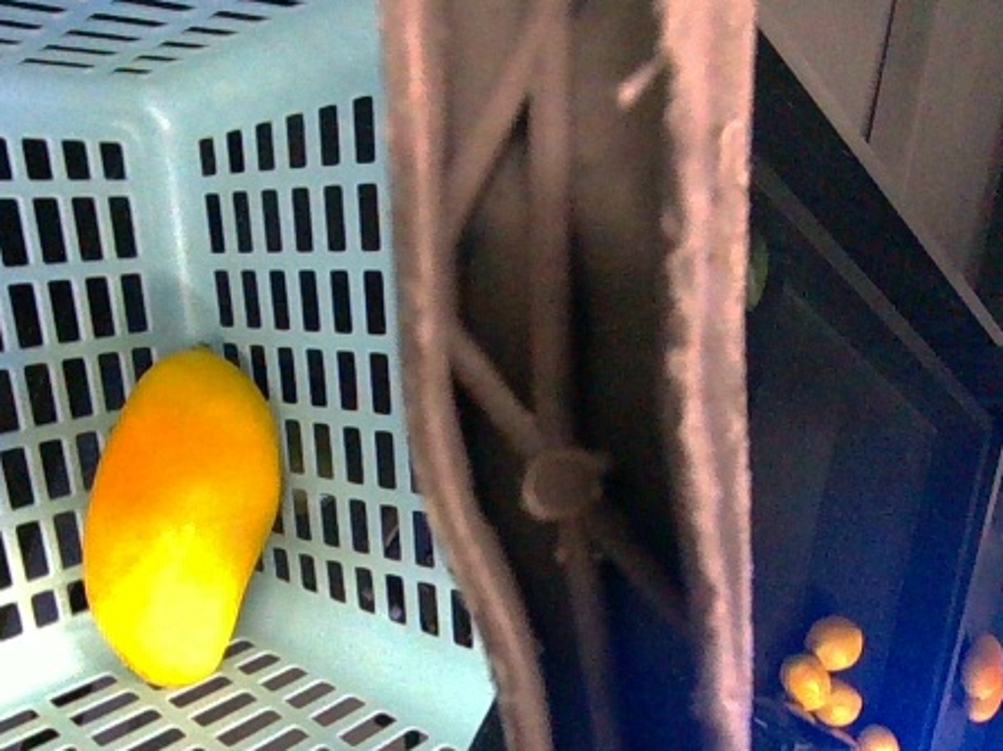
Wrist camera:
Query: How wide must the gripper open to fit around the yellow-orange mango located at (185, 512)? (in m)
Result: Best guess: 0.059m.
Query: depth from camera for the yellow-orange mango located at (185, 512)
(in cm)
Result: Estimated at 28.5cm.
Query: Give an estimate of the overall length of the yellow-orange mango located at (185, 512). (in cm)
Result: I'd guess 10.8cm.
